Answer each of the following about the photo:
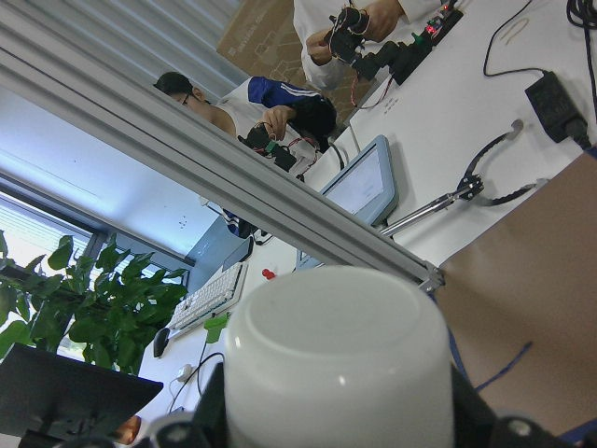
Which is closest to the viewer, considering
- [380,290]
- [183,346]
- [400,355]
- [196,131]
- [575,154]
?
[400,355]

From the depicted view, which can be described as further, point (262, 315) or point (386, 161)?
point (386, 161)

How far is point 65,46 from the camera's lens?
1.133 ft

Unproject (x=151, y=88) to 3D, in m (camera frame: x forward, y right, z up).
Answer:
(0.387, -0.133, 0.121)

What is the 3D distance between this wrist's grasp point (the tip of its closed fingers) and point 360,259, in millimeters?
348

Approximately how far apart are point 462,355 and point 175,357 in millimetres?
1098

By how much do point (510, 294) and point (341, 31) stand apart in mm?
804

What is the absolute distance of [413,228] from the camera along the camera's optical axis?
756 millimetres

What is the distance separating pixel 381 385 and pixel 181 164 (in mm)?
354

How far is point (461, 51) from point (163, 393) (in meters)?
1.214

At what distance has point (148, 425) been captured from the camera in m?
1.281

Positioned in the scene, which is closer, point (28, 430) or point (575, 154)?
point (575, 154)

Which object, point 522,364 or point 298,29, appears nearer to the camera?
point 522,364

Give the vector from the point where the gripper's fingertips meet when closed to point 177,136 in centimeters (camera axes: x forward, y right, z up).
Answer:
(23.6, -12.4, 13.7)

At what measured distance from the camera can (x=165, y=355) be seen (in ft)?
4.802

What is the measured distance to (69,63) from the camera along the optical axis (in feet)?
1.154

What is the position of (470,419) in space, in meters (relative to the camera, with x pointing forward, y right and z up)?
(0.116, 0.046, -0.052)

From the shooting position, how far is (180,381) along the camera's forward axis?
1.238m

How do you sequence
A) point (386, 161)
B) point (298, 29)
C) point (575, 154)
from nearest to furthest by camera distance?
point (575, 154)
point (386, 161)
point (298, 29)

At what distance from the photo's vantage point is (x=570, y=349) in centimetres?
39.1

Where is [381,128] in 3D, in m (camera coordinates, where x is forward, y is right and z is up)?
(1.014, 0.188, 0.223)

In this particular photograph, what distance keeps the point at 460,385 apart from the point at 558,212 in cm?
40.8

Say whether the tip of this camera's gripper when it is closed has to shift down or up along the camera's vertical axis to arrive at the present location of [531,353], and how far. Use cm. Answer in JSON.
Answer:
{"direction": "down", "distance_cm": 6.7}

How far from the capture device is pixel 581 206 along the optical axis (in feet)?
1.458

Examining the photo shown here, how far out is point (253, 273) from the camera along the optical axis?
119.4cm

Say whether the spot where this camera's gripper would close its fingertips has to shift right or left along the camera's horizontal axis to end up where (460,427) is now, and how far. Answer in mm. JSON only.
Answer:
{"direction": "right", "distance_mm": 34}

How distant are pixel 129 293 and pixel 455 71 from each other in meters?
2.520
